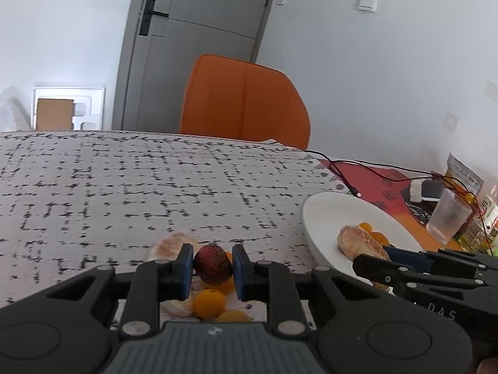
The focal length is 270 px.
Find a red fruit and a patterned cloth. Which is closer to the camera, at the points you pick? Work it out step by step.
Red fruit: pixel (212, 264), depth: about 13.0 cm
Patterned cloth: pixel (28, 211), depth: about 23.0 cm
Depths: 13.0 < 23.0
Closer: red fruit
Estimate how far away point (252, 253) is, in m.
0.27
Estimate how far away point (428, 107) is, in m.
0.66
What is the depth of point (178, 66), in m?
1.54
